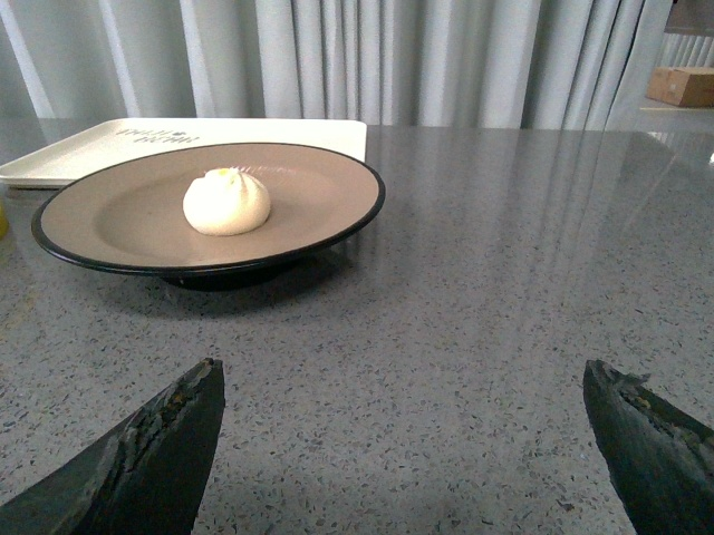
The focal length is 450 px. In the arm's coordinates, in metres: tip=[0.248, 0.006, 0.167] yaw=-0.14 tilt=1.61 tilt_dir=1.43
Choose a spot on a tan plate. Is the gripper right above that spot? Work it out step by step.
Tan plate: pixel (117, 220)
Going straight down, the gripper lands: below the picture
Offset right in the picture ≈ -0.179 m
Offset up in the picture ≈ 0.214 m
Picture right, in the arm's axes = (cos(yaw), sin(yaw)) = (cos(-0.14), sin(-0.14)) = (0.990, -0.140)
Picture up, in the arm's axes = (-sin(yaw), cos(yaw)) = (0.140, 0.990)
Move = offset right × picture right + offset up × picture up = -0.179 × (0.990, -0.140) + 0.214 × (0.140, 0.990) = (-0.147, 0.237) m
Goal = tip + move = (0.248, 0.006) + (-0.147, 0.237) = (0.101, 0.243) m
Length of the move = √((-0.147)² + 0.237²) = 0.279 m
Lined up (within 0.02 m)? 0.279 ≥ 0.02, so no
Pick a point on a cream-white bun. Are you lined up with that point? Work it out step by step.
Cream-white bun: pixel (227, 203)
Going straight down, the gripper lands: below the picture
Offset right in the picture ≈ -0.094 m
Offset up in the picture ≈ 0.198 m
Picture right, in the arm's axes = (cos(yaw), sin(yaw)) = (cos(-0.14), sin(-0.14)) = (0.990, -0.140)
Picture up, in the arm's axes = (-sin(yaw), cos(yaw)) = (0.140, 0.990)
Move = offset right × picture right + offset up × picture up = -0.094 × (0.990, -0.140) + 0.198 × (0.140, 0.990) = (-0.065, 0.209) m
Goal = tip + move = (0.248, 0.006) + (-0.065, 0.209) = (0.183, 0.215) m
Length of the move = √((-0.065)² + 0.209²) = 0.219 m
Lined up (within 0.02 m)? 0.219 ≥ 0.02, so no
